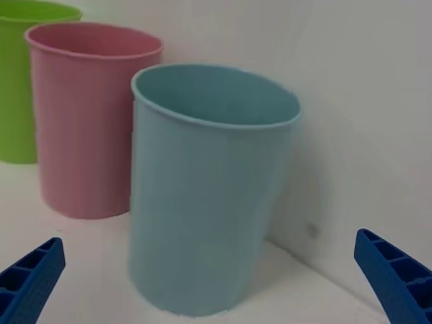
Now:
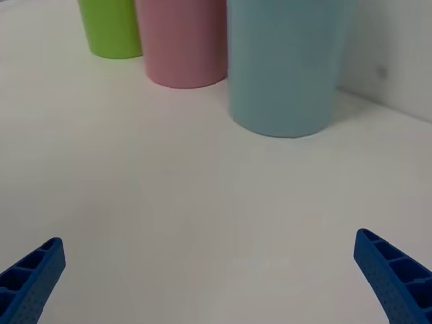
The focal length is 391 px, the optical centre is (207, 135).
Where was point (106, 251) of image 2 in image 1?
out of view
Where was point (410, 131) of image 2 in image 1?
[339, 314]
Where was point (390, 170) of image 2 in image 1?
out of view
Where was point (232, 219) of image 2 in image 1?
out of view
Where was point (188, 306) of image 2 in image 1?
out of view
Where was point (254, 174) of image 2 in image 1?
out of view
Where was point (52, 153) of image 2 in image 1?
out of view
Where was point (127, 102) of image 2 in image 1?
[0, 233]
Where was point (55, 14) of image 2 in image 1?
out of view
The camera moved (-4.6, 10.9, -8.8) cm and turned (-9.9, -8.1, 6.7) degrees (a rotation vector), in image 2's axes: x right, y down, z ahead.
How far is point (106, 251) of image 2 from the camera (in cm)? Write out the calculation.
Match in image 1: out of view, so can't triangulate
Depth by eye ≈ 37.3 cm
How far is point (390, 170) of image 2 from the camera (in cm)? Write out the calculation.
Match in image 1: out of view, so can't triangulate
Depth by eye ≈ 45.7 cm
